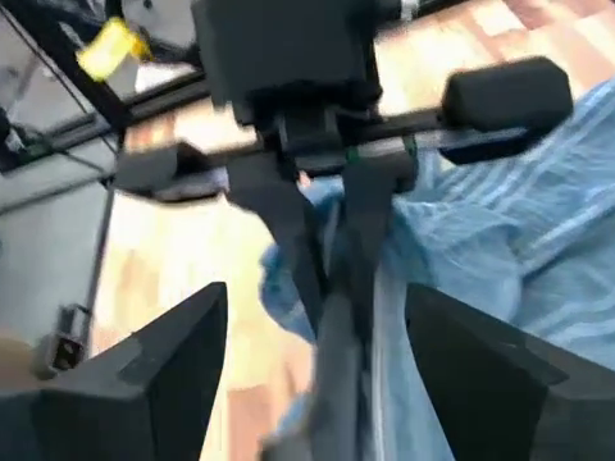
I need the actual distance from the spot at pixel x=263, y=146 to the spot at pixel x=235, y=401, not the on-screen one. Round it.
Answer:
approximately 31 cm
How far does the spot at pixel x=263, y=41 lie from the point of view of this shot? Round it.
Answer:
approximately 14 cm
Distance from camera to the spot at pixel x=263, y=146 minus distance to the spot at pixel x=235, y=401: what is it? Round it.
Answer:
approximately -22 cm
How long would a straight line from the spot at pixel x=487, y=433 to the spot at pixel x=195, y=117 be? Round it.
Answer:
approximately 69 cm
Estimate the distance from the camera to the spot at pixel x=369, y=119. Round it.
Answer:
approximately 18 cm
